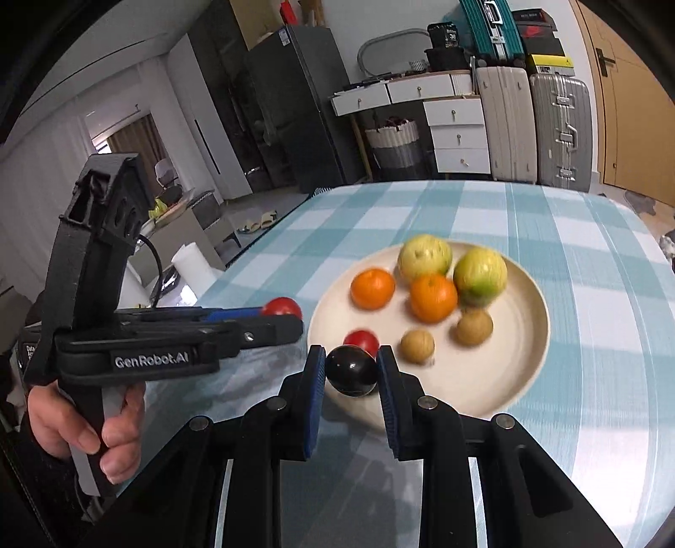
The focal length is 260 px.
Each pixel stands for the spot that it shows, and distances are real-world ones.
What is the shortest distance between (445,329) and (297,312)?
0.398ft

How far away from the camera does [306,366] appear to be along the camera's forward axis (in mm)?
104

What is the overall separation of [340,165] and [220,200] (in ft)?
6.64

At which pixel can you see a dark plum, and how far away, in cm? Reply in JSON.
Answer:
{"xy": [351, 371], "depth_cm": 11.3}

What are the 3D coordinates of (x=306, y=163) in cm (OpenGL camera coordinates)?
(-35.6, 104.7, -191.0)

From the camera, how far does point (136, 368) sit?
0.247 ft

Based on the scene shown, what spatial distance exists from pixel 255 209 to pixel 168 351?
98.57 inches

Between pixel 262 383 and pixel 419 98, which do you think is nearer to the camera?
pixel 262 383

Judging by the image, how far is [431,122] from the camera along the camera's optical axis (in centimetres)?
123.7

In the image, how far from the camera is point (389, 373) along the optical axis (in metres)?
0.10

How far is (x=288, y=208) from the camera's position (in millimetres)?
1997

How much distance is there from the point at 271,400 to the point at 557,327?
222 mm

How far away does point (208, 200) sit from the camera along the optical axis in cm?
141.2

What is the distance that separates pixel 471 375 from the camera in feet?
0.55

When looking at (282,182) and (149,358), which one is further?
(282,182)

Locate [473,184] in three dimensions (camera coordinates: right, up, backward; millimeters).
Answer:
(227, 196, -406)

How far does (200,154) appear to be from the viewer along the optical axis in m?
2.53

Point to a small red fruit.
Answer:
(361, 340)

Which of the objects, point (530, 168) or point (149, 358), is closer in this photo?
point (149, 358)

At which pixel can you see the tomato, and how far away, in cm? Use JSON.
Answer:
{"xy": [281, 306], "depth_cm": 17.1}
